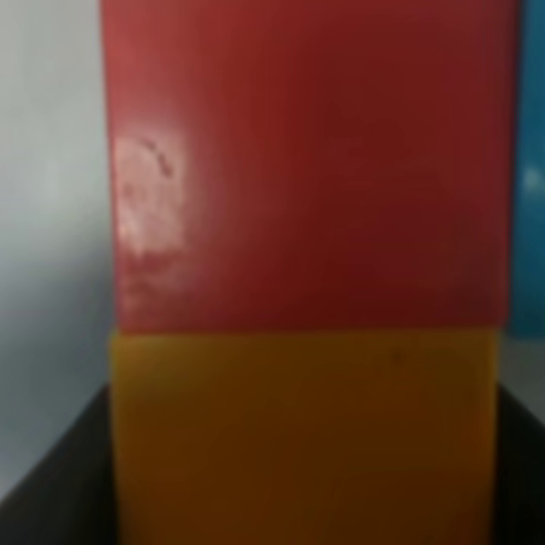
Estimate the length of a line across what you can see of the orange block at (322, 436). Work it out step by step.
Real span ≈ 4.2 cm
Opposite edges: (112, 436), (494, 436)
Span in the image = 494 − 112 = 382 px
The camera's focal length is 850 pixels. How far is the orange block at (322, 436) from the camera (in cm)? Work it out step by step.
Depth = focal length × real span ÷ span in the image = 850 × 4.2 ÷ 382 = 9.3 cm
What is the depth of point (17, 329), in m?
0.127
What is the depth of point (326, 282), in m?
0.092
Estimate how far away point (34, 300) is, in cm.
12.6
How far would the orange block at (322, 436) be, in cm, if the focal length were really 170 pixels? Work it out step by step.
Depth = focal length × real span ÷ span in the image = 170 × 4.2 ÷ 382 = 1.9 cm
